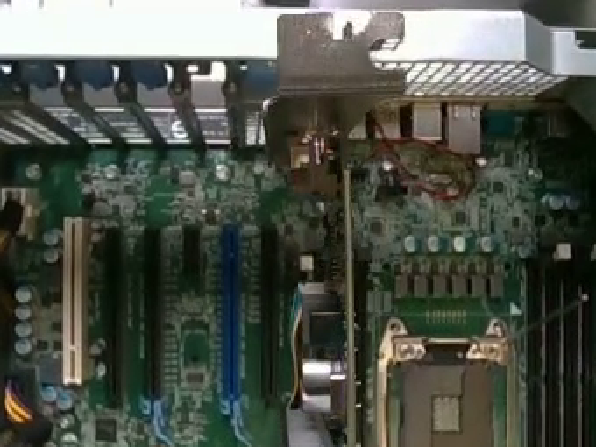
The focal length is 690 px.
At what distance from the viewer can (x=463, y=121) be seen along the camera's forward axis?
0.352 metres

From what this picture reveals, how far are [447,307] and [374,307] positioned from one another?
4.0cm

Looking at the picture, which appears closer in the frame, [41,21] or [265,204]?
[41,21]

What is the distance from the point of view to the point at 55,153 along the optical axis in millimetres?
363

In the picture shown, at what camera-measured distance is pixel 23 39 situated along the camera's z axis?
0.216 metres

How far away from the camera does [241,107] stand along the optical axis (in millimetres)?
272

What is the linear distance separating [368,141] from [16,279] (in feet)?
0.663

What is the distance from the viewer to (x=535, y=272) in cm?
37.8

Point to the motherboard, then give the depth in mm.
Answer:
(123, 190), 366 mm

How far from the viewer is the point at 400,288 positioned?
1.213ft

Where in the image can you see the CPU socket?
(444, 409)

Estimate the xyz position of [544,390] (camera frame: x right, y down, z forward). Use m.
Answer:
(0.133, 0.090, 0.376)

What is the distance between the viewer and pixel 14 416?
1.054ft

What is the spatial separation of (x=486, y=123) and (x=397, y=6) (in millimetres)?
86

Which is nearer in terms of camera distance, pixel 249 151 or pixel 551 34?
pixel 551 34

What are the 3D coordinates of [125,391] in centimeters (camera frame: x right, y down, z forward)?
(-9.2, 8.9, 35.9)

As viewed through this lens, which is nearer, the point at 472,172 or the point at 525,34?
the point at 525,34

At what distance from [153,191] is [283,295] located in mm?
89

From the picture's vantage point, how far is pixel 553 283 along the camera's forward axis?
1.240ft
